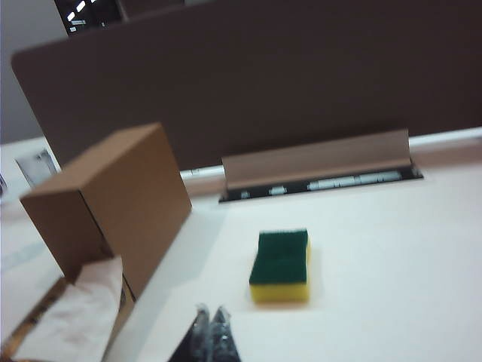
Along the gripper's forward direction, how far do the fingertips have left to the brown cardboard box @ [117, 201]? 0.308 meters.
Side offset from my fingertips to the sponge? Right: 0.044 meters.
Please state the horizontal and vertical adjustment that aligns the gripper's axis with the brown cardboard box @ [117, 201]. Left: 0.167 meters, down: 0.181 meters.
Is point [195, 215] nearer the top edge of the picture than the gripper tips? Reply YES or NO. YES.
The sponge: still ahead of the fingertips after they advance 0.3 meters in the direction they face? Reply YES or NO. NO.
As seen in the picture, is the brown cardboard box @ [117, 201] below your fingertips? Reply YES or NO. NO.
